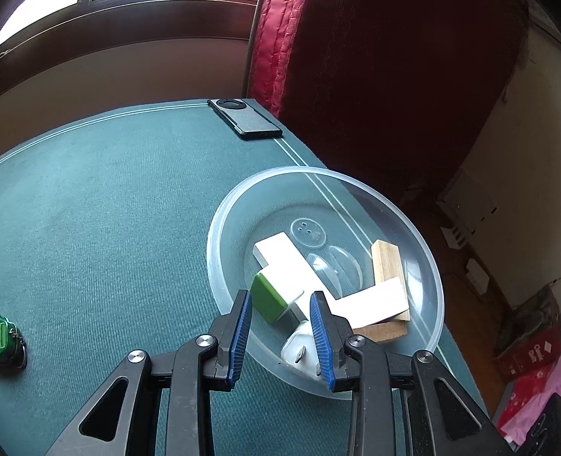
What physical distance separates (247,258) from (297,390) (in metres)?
0.114

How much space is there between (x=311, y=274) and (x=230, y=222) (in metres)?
0.075

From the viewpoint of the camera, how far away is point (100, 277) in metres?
0.140

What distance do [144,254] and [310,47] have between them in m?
0.410

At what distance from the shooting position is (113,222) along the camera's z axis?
175 mm

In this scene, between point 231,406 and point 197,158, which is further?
point 197,158

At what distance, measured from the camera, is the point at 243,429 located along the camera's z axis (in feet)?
0.347

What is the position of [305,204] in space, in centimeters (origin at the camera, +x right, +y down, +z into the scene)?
(2.8, -2.7, 25.8)

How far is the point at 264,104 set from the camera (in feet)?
1.443

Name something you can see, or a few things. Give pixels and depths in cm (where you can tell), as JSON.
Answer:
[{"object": "red curtain", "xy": [353, 76], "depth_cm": 39.4}, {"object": "white-and-green block", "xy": [275, 293], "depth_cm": 13.6}, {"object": "white plug adapter", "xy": [301, 352], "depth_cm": 11.7}, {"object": "clear plastic bowl", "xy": [218, 222]}, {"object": "black phone", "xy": [245, 119], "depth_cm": 35.1}]

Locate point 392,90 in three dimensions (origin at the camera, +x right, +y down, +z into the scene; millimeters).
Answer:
(287, -355, 466)

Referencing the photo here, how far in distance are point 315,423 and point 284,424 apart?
0.023m

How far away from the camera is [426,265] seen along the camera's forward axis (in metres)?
0.212

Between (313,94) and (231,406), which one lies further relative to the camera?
(313,94)

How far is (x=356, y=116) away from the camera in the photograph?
1.592ft

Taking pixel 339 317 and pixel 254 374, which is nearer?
pixel 339 317

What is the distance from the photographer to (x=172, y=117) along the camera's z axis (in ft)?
1.058

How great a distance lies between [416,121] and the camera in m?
0.625
